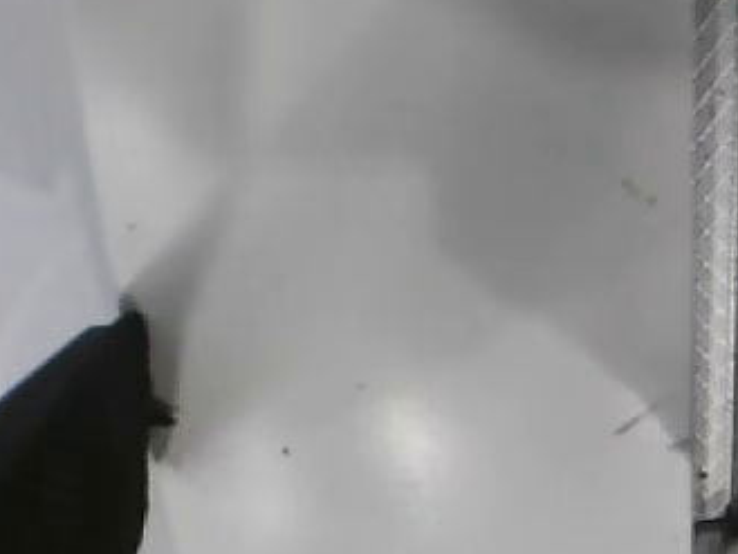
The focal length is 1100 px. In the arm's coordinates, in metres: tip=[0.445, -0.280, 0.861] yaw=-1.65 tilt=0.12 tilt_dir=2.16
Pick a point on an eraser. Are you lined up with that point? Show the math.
Eraser: at (398, 225)
Where the gripper would land: (440, 356)
Error right in the image: about -0.005 m
Error up in the image: about 0.016 m
Image right, in the arm's axes = (cos(yaw), sin(yaw)) = (cos(-1.65), sin(-1.65)) = (-0.079, -0.997)
Image up, in the arm's axes = (-sin(yaw), cos(yaw)) = (0.997, -0.079)
Move = error right * image right + error up * image up = -0.005 * (-0.079, -0.997) + 0.016 * (0.997, -0.079) = (0.016, 0.004) m
Target = tip + move = (0.445, -0.280) + (0.016, 0.004) = (0.461, -0.276) m
Distance to move = sqrt(0.016^2 + 0.004^2) = 0.016 m
Lined up (within 0.02 m)? 0.016 < 0.02, so yes
